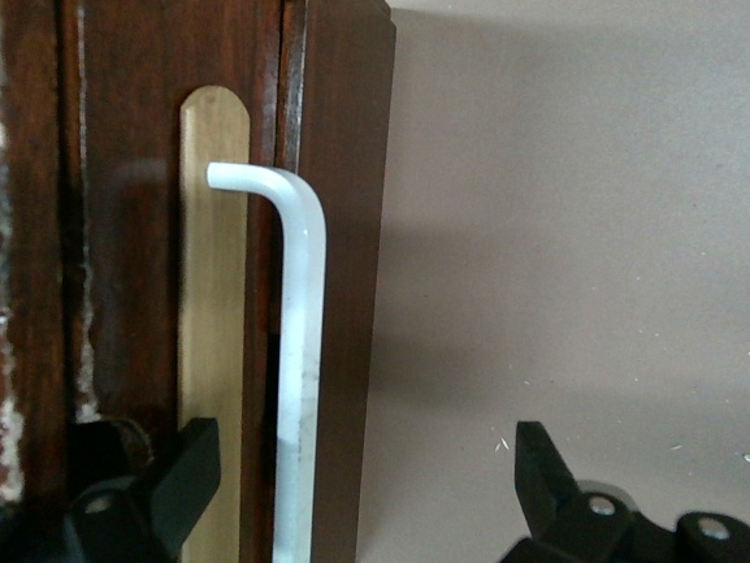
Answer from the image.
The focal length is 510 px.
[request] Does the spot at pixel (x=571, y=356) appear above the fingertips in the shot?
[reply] Yes
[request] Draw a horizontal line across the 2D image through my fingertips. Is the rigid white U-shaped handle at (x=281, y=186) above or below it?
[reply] Above
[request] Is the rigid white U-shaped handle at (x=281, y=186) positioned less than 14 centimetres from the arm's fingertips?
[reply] Yes
